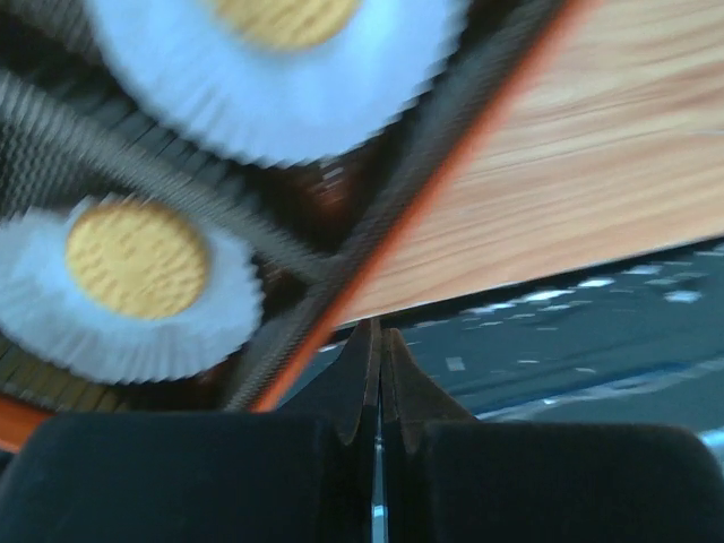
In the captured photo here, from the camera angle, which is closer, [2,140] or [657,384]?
[2,140]

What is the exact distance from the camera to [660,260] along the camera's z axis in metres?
0.201

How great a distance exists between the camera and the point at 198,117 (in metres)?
0.156

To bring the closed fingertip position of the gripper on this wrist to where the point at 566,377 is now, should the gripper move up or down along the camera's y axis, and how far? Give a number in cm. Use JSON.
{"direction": "down", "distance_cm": 3.1}

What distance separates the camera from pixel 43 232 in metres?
0.182

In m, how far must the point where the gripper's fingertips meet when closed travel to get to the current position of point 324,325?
0.055

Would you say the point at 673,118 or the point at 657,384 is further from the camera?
the point at 657,384

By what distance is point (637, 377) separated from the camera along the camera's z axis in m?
0.233

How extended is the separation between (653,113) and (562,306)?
85 millimetres

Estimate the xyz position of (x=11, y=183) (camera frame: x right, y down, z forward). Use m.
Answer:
(-0.122, -0.031, 0.173)

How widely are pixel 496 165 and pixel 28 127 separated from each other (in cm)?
15.9

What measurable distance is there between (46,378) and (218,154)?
124 mm

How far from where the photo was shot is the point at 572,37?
6.15 inches

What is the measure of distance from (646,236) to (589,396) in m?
0.087

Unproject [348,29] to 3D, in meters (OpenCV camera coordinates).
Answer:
(-0.004, -0.073, 0.149)

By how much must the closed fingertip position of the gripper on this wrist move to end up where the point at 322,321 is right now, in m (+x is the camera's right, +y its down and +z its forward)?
(-0.021, 0.000, 0.050)

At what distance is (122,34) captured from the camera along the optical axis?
142mm

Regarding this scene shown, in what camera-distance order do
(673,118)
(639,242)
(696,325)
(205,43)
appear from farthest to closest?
(696,325) > (639,242) > (673,118) > (205,43)

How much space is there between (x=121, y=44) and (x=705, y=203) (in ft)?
0.703

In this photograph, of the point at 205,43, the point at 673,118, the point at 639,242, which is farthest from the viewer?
the point at 639,242

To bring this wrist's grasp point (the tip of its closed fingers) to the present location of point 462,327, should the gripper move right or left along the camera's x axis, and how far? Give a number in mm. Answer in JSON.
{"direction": "right", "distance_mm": 40}

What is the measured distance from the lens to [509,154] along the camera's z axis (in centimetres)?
17.6

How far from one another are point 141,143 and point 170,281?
0.052 m

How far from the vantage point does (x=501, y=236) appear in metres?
0.193

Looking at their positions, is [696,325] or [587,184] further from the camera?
[696,325]

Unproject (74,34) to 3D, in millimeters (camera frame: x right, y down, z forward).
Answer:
(-88, -72, 151)

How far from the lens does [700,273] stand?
20.5 centimetres
